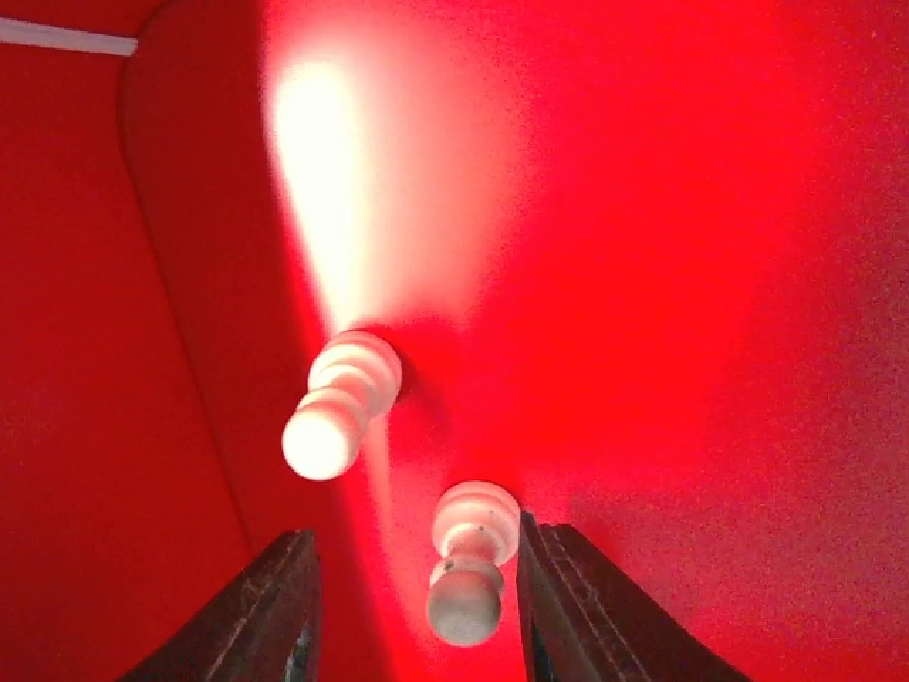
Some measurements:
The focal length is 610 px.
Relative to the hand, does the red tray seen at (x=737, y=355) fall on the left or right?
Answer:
right
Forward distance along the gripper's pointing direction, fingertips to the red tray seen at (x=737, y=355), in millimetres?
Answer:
approx. 15 millimetres
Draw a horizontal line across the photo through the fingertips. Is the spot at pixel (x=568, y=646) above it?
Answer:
no
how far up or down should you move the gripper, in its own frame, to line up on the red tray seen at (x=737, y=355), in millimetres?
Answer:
up 29 millimetres
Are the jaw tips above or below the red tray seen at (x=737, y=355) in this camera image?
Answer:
below
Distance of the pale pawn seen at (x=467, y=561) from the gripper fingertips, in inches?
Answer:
approx. 0.2 inches
